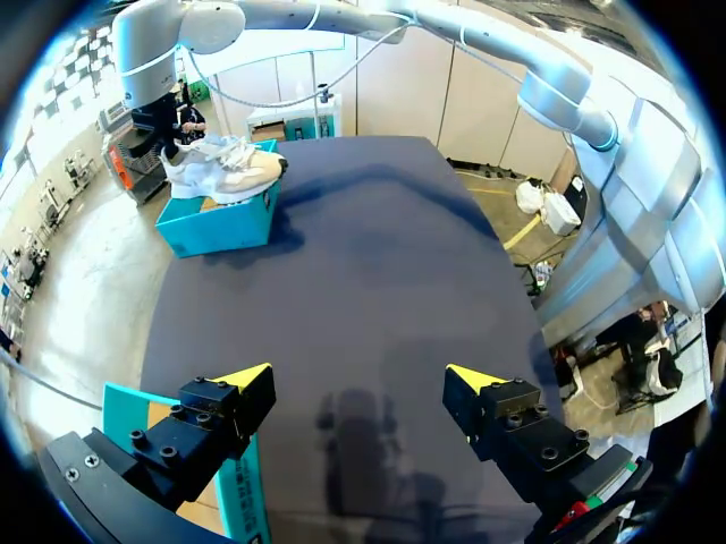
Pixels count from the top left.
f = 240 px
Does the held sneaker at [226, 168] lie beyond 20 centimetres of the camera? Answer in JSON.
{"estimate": true}
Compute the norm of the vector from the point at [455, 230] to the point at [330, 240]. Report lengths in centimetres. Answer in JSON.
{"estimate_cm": 34.2}
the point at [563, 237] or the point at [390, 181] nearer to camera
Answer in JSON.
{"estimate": "point at [390, 181]"}
